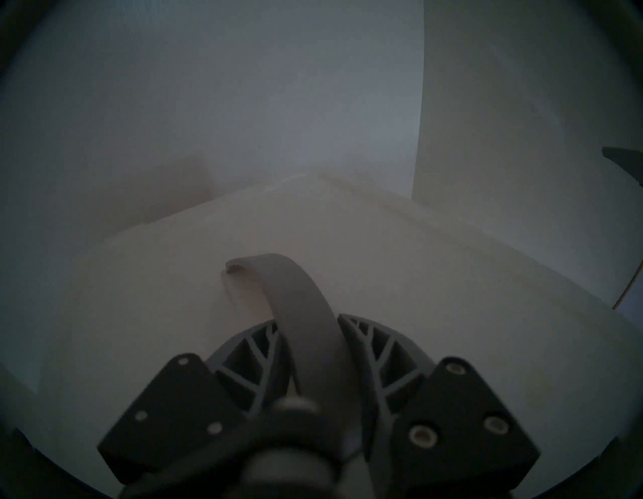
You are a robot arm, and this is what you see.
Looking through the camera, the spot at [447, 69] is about 43cm away.
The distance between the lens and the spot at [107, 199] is 27cm.
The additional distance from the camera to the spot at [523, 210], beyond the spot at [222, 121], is 12cm.
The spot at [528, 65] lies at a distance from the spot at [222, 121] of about 50cm.
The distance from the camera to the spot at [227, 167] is 35cm.
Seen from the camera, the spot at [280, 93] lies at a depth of 34cm.
